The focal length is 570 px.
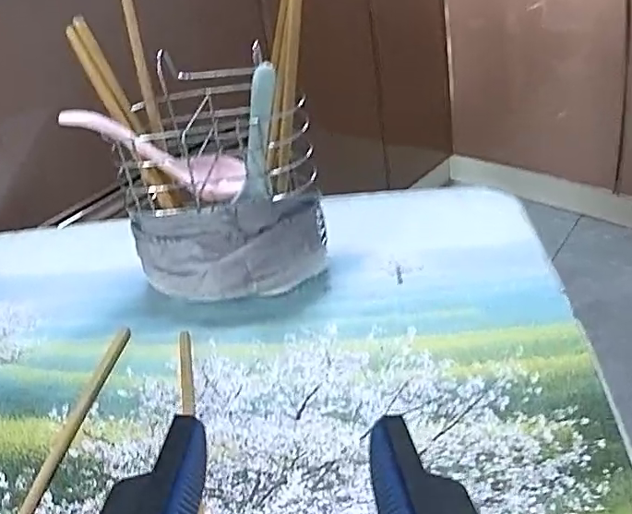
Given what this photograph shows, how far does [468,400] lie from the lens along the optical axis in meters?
0.31

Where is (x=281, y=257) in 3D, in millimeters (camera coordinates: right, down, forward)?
(-24, 1, 392)

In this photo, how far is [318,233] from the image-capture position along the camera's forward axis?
402mm

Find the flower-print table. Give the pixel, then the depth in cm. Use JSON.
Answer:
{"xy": [481, 396], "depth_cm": 31.3}

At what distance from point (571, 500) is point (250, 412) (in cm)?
19.0

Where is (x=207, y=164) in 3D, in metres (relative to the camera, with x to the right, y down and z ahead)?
(-0.080, -0.069, 0.411)

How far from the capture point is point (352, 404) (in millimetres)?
323

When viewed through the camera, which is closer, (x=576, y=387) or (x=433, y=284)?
(x=576, y=387)

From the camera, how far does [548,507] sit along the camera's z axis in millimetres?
244

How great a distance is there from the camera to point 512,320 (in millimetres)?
362

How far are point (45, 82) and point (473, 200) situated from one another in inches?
19.46

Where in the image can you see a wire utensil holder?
(230, 230)

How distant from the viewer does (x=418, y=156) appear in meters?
1.30

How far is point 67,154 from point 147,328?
0.35 meters

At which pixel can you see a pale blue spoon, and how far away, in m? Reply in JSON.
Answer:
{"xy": [260, 118], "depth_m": 0.344}

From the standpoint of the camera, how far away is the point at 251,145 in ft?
1.17

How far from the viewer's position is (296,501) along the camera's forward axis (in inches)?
10.63

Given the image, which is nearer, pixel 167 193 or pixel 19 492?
pixel 19 492

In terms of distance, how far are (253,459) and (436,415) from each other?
10.6 cm

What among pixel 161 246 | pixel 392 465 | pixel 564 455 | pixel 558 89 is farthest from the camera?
pixel 558 89

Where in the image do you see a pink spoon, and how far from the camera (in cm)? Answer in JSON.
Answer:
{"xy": [149, 151], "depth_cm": 38.7}
